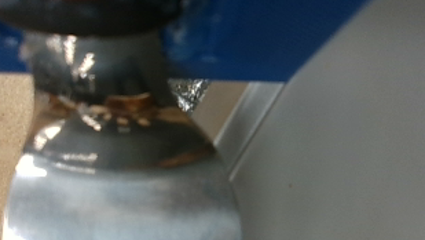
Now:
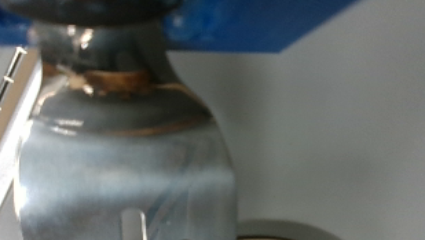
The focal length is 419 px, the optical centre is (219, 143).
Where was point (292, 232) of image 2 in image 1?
out of view
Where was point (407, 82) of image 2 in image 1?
out of view
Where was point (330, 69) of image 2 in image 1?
out of view
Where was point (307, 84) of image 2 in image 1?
out of view
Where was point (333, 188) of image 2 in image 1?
out of view
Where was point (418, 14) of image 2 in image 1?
out of view
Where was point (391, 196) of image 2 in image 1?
out of view
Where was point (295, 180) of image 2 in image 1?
out of view
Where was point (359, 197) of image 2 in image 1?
out of view
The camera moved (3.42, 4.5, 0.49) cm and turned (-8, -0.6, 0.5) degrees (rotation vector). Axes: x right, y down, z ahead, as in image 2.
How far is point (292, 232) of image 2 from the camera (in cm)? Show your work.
In image 1: out of view, so can't triangulate
Estimated depth ~ 16.4 cm
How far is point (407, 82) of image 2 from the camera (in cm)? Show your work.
In image 1: out of view, so can't triangulate
Estimated depth ~ 15.0 cm
